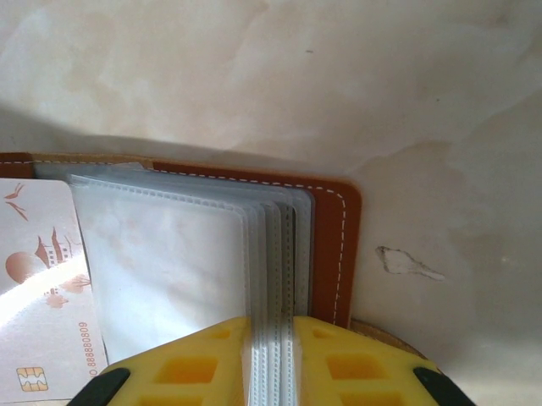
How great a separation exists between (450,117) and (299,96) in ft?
0.10

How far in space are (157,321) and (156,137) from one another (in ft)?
0.18

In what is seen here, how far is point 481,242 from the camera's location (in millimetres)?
74

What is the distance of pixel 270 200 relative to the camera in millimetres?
78

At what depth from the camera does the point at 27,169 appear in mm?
94

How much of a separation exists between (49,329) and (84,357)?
0.02 metres

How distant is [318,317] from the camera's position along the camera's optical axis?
0.09 meters

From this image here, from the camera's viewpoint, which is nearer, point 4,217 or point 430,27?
point 430,27

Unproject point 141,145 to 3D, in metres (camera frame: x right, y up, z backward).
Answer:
(-0.038, 0.018, -0.097)

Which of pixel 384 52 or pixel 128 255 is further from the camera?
pixel 128 255

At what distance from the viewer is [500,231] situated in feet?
0.24

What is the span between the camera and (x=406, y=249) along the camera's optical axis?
8.1 centimetres

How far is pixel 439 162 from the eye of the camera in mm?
71

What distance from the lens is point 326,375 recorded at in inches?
2.41

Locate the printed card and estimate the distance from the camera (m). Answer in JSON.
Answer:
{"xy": [38, 288], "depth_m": 0.105}

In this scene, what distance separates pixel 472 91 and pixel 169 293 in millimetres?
87

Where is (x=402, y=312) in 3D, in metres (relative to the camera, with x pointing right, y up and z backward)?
(0.035, -0.028, -0.087)
